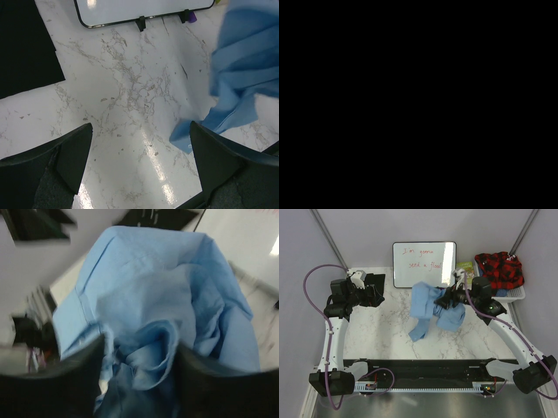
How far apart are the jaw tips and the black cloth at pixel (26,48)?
About 359 mm

